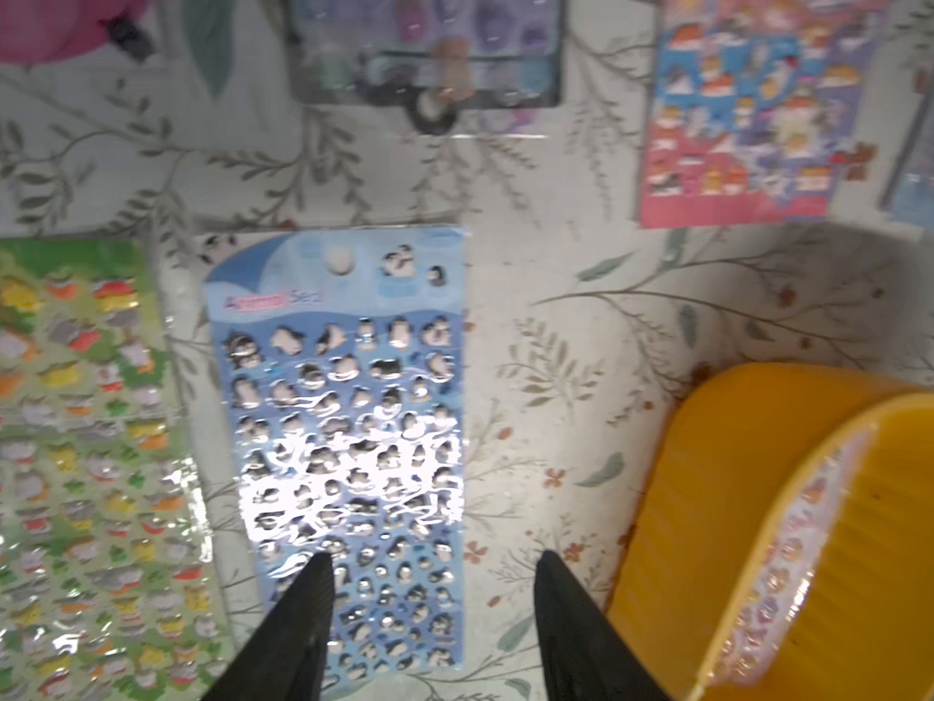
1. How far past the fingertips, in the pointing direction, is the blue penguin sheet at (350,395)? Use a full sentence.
The approach-axis offset between the TCP and the blue penguin sheet at (350,395) is 3.0 inches.
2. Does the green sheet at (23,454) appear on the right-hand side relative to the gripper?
No.
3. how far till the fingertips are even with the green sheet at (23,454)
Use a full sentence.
The green sheet at (23,454) lies ahead of the gripper tips, along the gripper axis, by 2.0 inches.
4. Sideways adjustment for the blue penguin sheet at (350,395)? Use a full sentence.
In the left-right direction, the blue penguin sheet at (350,395) is displaced from the claw by 1.3 inches left.
